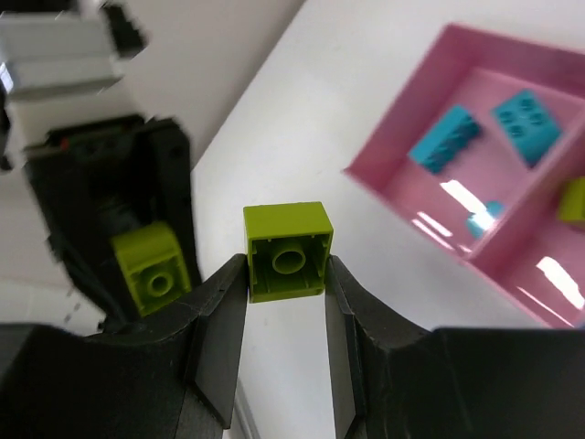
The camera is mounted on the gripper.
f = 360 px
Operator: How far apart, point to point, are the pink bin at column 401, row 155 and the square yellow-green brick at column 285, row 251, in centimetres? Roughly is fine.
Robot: roughly 28 centimetres
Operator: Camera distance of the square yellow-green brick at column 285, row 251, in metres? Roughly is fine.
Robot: Estimated at 0.15 metres.
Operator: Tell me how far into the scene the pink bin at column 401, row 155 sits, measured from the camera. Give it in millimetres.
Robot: 391 millimetres, roughly.
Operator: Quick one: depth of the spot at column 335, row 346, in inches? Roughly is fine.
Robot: 4 inches.
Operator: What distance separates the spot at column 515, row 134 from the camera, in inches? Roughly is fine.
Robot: It's roughly 11 inches from the lens.
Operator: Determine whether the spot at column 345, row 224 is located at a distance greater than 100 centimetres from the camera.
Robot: No
